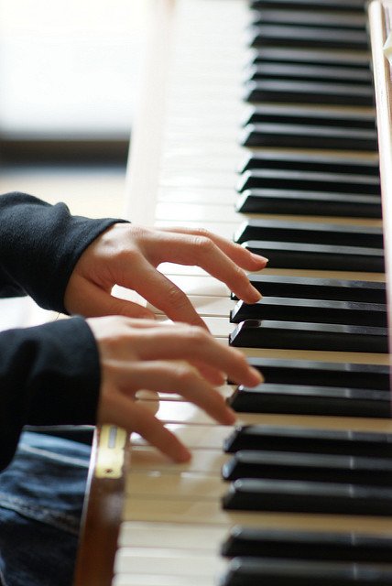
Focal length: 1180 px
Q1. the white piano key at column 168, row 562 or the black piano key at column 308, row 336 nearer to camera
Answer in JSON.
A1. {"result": "white piano key"}

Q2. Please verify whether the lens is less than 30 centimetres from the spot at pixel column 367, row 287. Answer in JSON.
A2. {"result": false}

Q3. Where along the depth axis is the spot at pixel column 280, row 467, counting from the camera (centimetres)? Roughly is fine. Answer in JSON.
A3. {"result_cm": 59}

